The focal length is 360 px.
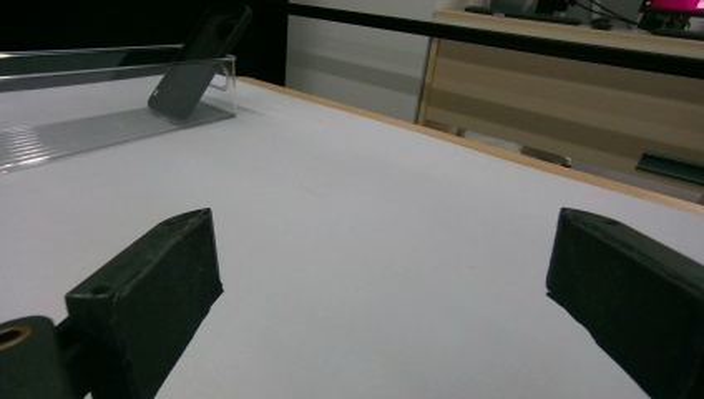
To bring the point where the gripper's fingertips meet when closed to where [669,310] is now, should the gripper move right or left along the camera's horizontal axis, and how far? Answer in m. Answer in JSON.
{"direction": "right", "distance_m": 0.049}

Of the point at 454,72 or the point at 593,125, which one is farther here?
the point at 454,72

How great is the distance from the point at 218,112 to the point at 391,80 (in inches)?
48.77

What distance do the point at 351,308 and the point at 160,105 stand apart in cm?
31.5

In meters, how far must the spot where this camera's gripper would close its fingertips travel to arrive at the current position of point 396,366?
0.099

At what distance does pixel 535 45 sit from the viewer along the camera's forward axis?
3.197 ft

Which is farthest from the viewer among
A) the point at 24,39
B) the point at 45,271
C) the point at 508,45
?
the point at 508,45

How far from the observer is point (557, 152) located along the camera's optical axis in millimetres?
1359

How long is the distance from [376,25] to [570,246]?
49.53 inches

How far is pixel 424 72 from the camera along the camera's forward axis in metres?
1.480

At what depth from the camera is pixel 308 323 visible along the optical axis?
194 mm

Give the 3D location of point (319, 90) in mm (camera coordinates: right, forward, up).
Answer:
(-158, 1799, 541)

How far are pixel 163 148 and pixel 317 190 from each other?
0.577ft

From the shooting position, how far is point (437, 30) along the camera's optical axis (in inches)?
43.28

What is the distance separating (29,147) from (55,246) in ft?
0.467

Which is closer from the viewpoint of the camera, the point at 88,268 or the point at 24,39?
the point at 88,268

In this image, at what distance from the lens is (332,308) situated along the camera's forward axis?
20.4cm

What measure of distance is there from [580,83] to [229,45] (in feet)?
4.054

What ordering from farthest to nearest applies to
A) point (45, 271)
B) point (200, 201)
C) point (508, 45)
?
point (508, 45) → point (200, 201) → point (45, 271)

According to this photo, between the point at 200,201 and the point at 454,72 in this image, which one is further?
the point at 454,72

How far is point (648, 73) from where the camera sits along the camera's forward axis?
1.110 metres

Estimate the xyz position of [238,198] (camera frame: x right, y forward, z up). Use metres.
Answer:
(-0.093, 0.297, 0.000)

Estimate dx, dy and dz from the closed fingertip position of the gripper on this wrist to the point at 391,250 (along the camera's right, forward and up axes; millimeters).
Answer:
(19, 143, -29)

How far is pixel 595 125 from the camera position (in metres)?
1.252

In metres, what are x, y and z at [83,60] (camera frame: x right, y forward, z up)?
(-0.289, 0.386, 0.149)

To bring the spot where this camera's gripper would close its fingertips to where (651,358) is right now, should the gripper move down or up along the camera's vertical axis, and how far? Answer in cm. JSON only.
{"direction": "down", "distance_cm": 2.4}

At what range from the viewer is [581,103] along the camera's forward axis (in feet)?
4.085
